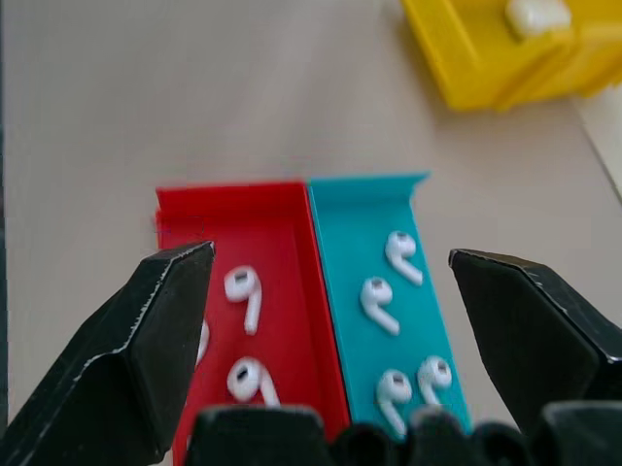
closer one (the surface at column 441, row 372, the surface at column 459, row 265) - the surface at column 459, row 265
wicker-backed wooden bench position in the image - no wicker-backed wooden bench in view
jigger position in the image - not visible
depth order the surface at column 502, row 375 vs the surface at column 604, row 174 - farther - the surface at column 604, row 174
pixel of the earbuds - column 387, row 291
